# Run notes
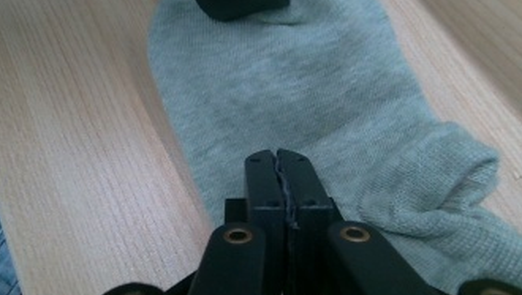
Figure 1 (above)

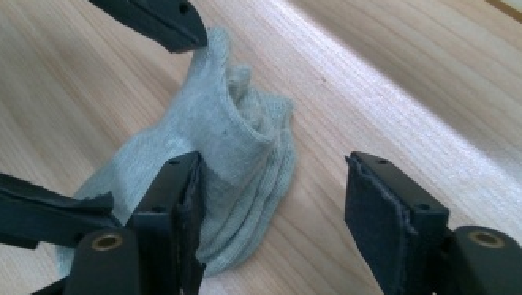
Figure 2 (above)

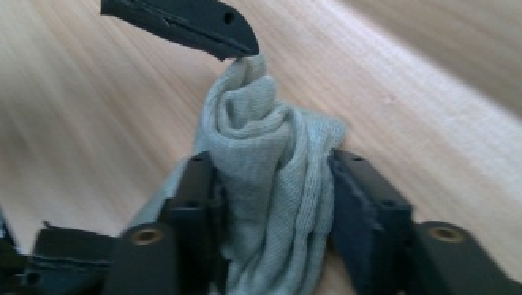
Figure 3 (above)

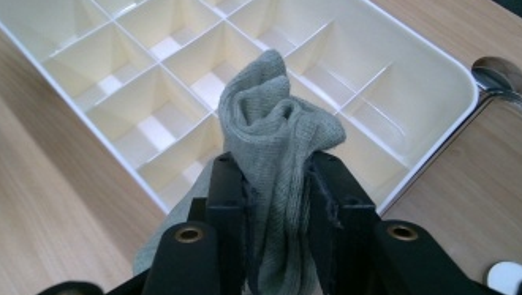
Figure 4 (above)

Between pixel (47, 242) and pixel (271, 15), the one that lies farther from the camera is pixel (271, 15).
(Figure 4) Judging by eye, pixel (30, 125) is 269mm from the camera.
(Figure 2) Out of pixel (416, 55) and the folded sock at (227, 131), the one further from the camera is pixel (416, 55).
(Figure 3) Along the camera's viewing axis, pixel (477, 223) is 96mm out.
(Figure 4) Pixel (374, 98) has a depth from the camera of 289mm.
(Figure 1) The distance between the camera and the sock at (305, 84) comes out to 117mm.
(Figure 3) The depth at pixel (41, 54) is 173mm.
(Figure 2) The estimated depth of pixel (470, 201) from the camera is 112mm.
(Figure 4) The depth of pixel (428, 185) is 269mm.
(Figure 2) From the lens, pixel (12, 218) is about 82mm away.
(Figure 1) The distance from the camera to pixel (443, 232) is 93mm.
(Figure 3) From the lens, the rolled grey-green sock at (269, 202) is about 92mm away.
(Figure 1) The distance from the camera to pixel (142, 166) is 117mm.
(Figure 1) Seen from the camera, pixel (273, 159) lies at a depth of 88mm.
